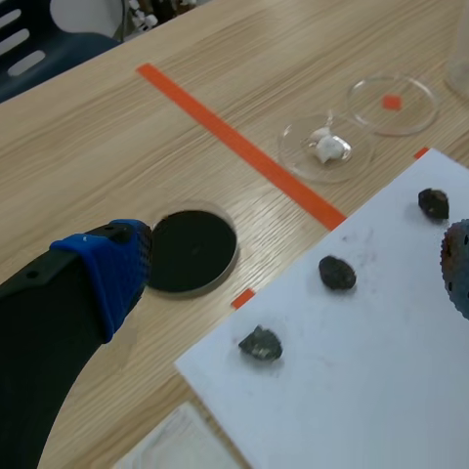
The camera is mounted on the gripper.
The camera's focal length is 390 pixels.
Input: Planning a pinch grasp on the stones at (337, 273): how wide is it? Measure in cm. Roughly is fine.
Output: about 3 cm
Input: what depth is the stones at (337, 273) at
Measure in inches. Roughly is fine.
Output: about 11 in
